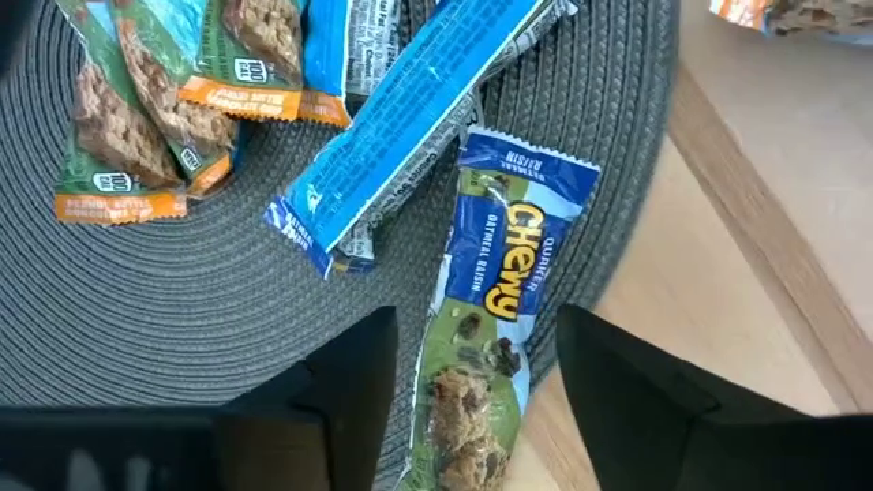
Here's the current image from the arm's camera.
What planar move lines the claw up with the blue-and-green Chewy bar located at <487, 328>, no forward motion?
0.4cm right / 1.1cm down
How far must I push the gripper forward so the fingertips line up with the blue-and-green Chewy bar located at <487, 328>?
2.0cm
